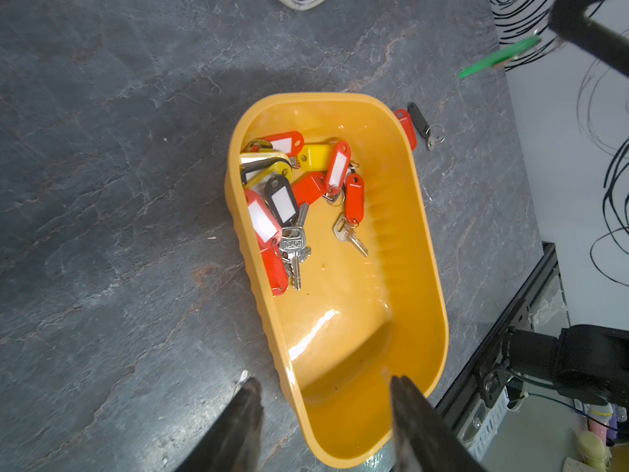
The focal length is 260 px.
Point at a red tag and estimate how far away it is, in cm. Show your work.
Pixel: (354, 185)
Endpoints: (354, 173), (354, 224)
Size in pixels = 224 - 173 = 51 px
Physical size ≈ 5.0 cm
Depth = focal length · physical size / size in pixels = 260 · 5.0 / 51 = 25.5 cm
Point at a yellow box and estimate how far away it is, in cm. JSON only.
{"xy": [359, 330], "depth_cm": 27.3}
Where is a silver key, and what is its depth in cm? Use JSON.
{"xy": [343, 230], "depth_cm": 26.4}
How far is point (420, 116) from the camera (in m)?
0.351
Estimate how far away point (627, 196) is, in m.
0.482
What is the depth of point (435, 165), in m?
0.368
